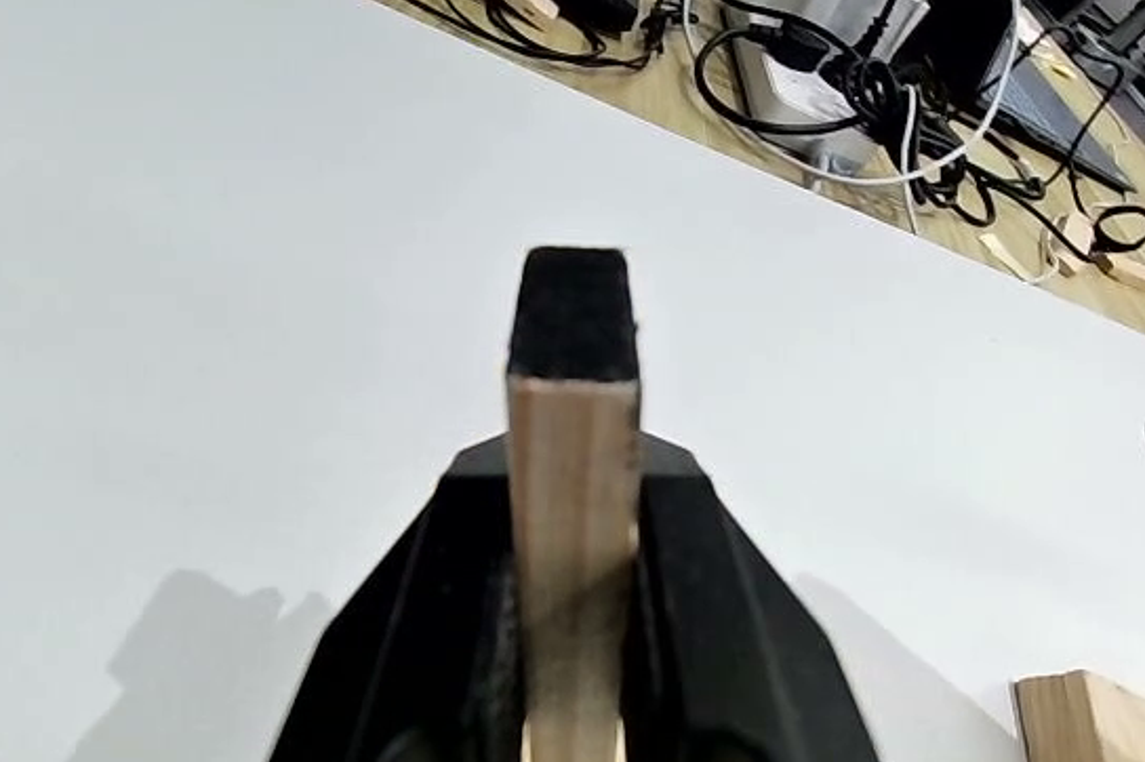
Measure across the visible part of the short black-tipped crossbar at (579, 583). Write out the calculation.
True size ≈ 1.1 cm
Opposite edges: (518, 583), (630, 583)
Apparent size = 630 − 518 = 112 px
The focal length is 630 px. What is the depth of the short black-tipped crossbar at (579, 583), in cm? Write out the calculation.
Depth = focal length × true size / apparent size = 630 × 1.1 / 112 = 6.2 cm
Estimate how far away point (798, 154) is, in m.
0.440
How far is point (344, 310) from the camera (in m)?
0.226
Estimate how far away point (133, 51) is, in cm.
25.9
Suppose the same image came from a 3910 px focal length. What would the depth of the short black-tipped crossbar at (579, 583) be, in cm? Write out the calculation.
Depth = focal length × true size / apparent size = 3910 × 1.1 / 112 = 38.4 cm
